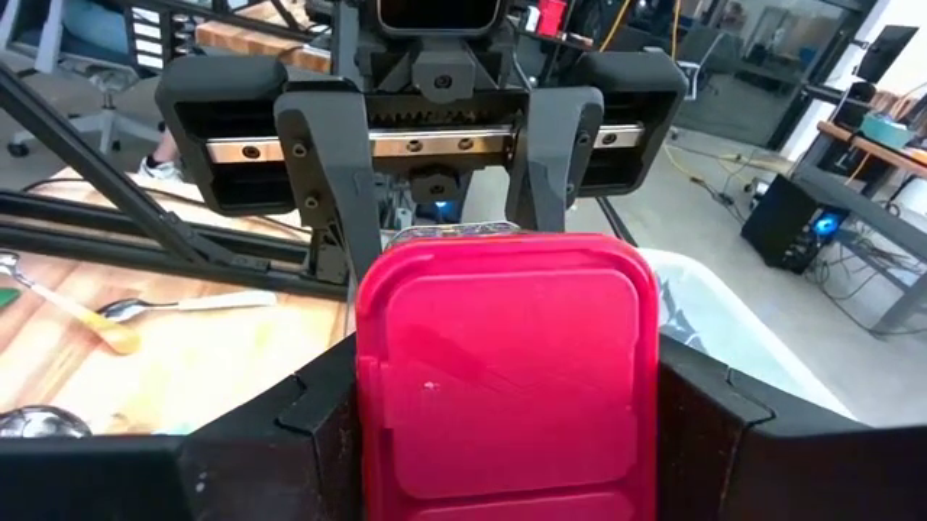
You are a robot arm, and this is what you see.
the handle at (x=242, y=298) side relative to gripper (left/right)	left
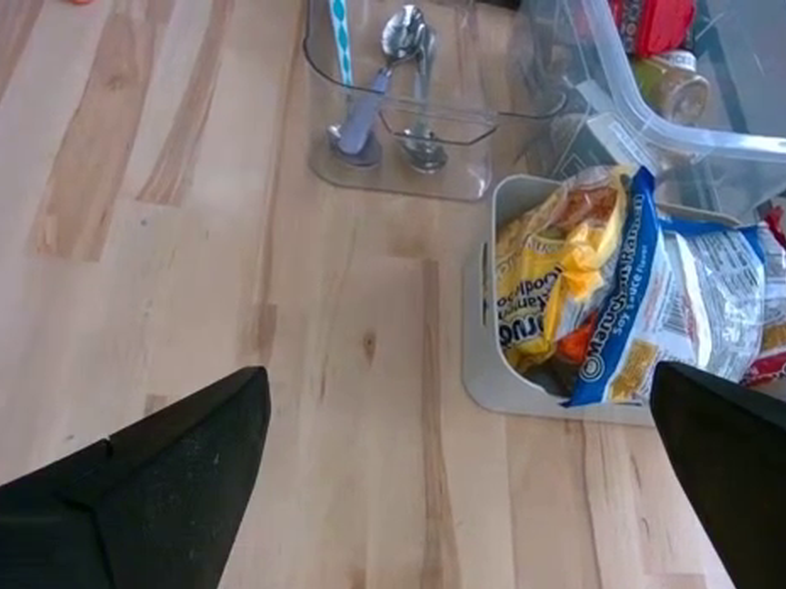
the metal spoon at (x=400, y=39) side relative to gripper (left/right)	left
